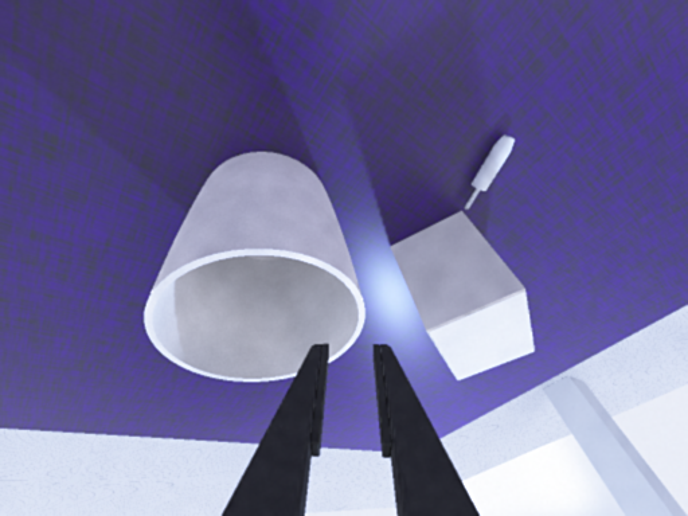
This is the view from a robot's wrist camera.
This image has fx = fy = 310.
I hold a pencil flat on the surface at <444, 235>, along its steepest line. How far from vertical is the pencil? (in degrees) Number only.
0
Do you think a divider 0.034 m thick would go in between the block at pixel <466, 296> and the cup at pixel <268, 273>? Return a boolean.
True
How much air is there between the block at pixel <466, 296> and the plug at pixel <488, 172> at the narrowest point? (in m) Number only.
0.005
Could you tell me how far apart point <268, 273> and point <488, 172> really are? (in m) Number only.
0.167
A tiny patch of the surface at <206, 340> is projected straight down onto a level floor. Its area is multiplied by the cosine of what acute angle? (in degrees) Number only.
89
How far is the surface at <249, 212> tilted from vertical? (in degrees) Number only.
1
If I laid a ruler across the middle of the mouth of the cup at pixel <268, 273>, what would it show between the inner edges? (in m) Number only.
0.088
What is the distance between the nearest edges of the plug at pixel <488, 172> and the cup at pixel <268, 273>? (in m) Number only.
0.099
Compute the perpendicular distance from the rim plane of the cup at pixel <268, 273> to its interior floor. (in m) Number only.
0.092
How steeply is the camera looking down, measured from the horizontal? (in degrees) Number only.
48
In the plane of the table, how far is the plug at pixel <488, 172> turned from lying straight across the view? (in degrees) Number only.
74
